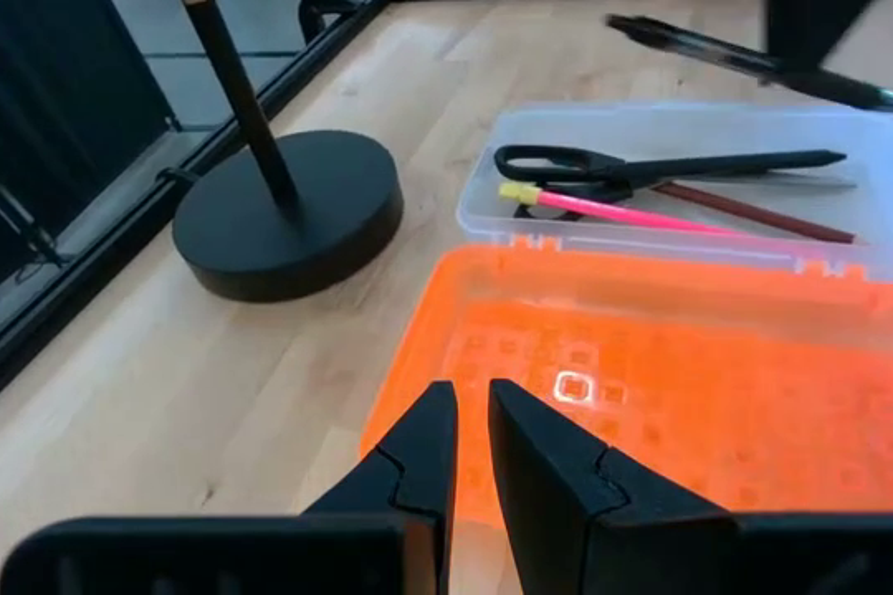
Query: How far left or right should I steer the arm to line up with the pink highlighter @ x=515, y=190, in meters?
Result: Right 0.048 m.
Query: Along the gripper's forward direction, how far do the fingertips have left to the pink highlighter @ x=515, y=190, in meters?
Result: 0.234 m.
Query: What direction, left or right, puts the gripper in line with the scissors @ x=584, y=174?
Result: Right.
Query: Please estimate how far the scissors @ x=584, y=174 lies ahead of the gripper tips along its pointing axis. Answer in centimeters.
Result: 23.0 cm.
